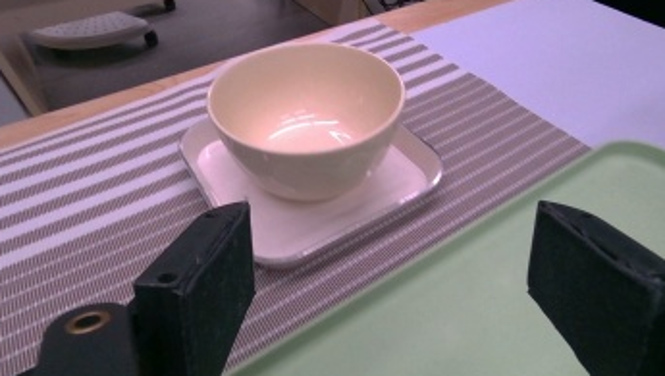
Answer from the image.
Nearer to camera: the point at (201, 340), or the point at (222, 197)?
Options: the point at (201, 340) | the point at (222, 197)
Answer: the point at (201, 340)
how much behind the point at (648, 359) is the point at (347, 80)
Options: 9.8 cm | 23.6 cm | 15.2 cm | 6.3 cm
Answer: 23.6 cm
How far away does the point at (413, 70) sit from the point where this was shot?
Options: 19.5 cm | 28.1 cm | 40.4 cm
Answer: 40.4 cm
Would you say the point at (646, 203) sits under 20 cm away from the camera?
Options: Yes | No
Answer: No
Give an estimate of the distance between the point at (201, 340) and the point at (646, 203).
Options: 7.7 cm | 15.6 cm | 31.3 cm
Answer: 31.3 cm
Give the depth of the point at (234, 101) relative to the camera.
Options: 17.4 cm | 10.7 cm | 28.1 cm
Answer: 28.1 cm
